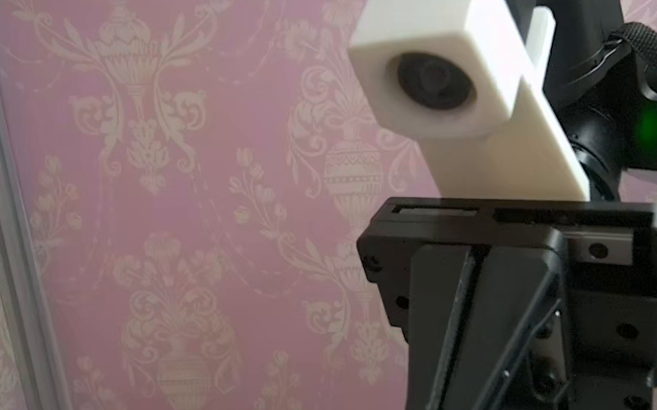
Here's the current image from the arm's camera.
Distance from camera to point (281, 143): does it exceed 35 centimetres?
yes

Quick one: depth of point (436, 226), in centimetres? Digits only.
16.3

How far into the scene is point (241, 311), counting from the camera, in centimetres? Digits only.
76.2

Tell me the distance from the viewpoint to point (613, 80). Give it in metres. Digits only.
0.224

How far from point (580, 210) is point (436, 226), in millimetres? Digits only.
46

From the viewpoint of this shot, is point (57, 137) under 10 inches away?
no

